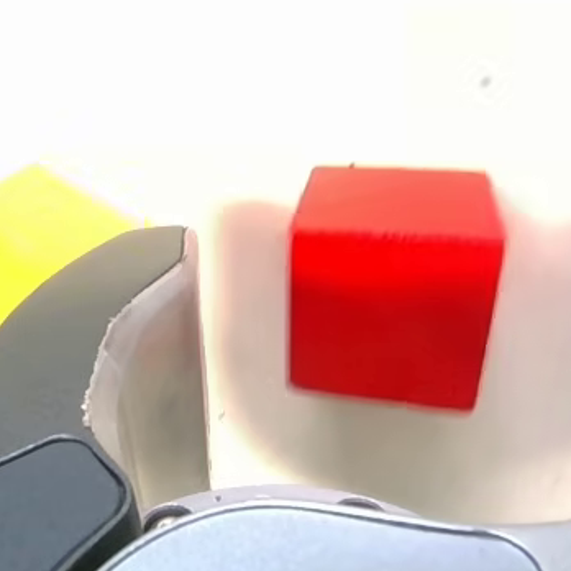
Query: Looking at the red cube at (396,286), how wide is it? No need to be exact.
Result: The real width of the red cube at (396,286) is roughly 4 cm.
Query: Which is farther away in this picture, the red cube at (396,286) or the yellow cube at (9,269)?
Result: Of the red cube at (396,286) and the yellow cube at (9,269), the more distant from the viewpoint is the yellow cube.
